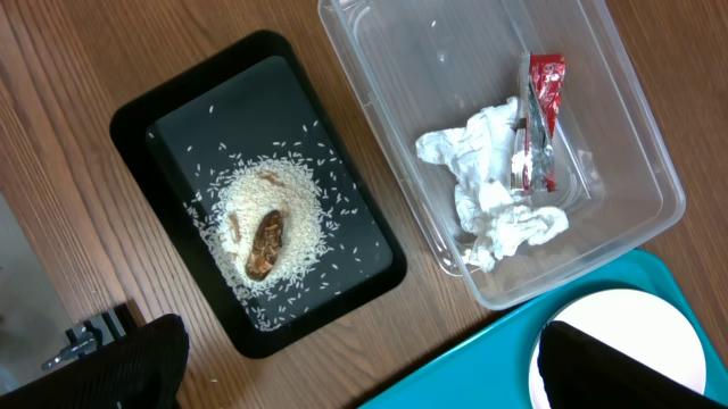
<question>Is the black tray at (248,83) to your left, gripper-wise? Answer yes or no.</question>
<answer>Yes.</answer>
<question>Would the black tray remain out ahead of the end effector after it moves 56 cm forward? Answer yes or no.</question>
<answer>No.</answer>
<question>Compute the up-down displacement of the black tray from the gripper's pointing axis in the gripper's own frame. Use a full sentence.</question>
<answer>To bring the jaws onto the black tray vertically in the wrist view, the gripper should travel 2.0 cm up.</answer>
